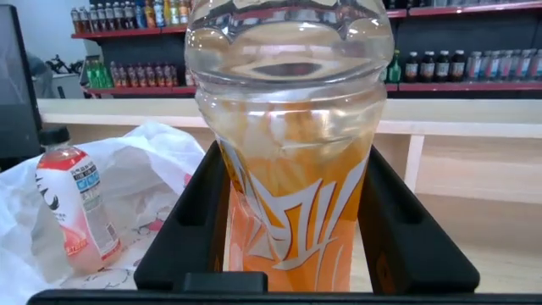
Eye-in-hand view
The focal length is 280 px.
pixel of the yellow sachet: Yellow sachet not found.
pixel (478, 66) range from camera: 147.9 centimeters.
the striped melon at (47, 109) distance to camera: No striped melon in this image.
